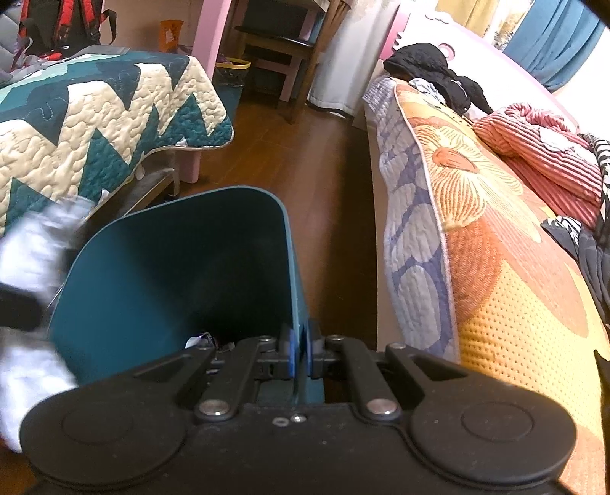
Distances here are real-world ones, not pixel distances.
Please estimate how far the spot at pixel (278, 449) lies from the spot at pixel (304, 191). 872 mm.
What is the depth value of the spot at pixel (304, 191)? 880 mm.
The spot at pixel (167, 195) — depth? 648 mm.
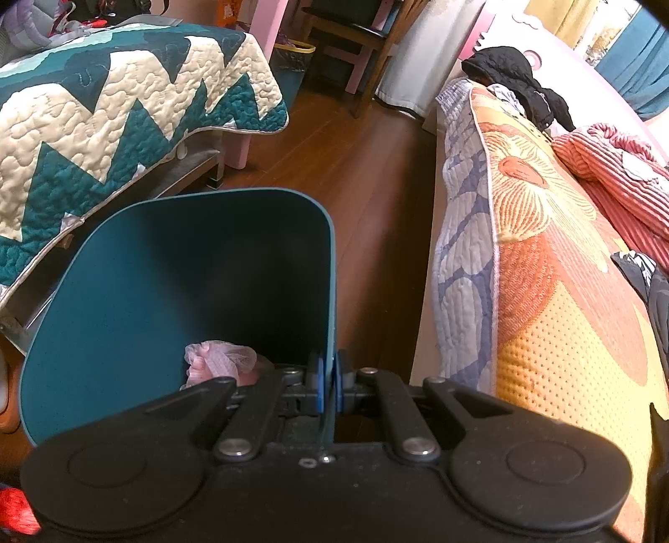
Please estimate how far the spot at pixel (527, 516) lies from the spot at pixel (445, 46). 1806 mm.
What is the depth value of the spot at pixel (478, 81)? 963 mm.
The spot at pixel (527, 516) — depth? 31 mm.
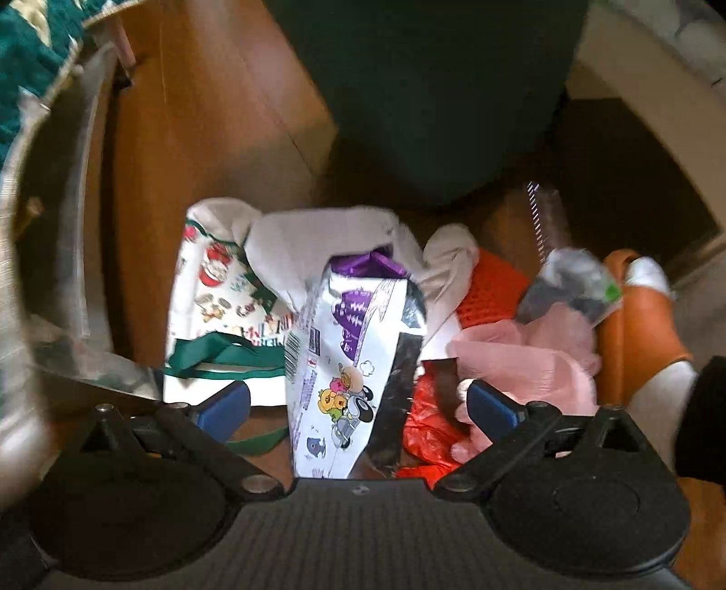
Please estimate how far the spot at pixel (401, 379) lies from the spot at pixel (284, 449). 142 mm.
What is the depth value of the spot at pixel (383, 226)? 264 mm.
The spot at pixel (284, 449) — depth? 253 mm.
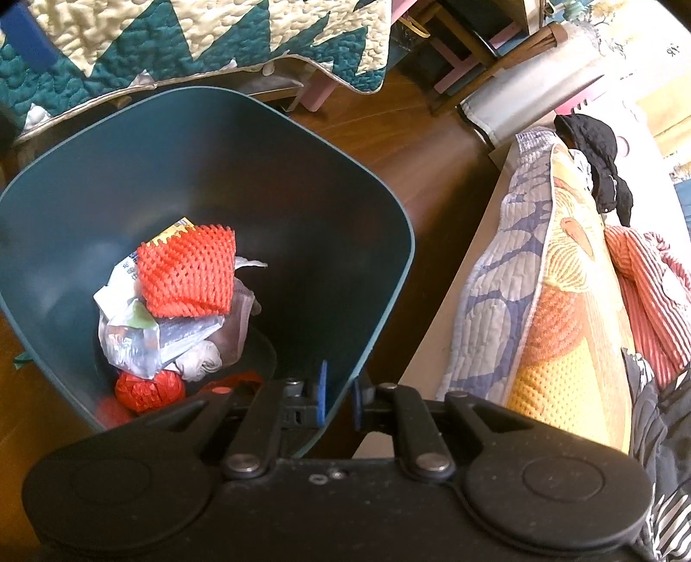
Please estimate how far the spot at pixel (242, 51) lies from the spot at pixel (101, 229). 302 mm.
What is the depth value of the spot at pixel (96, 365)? 222 mm.
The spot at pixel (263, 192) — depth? 244 mm.
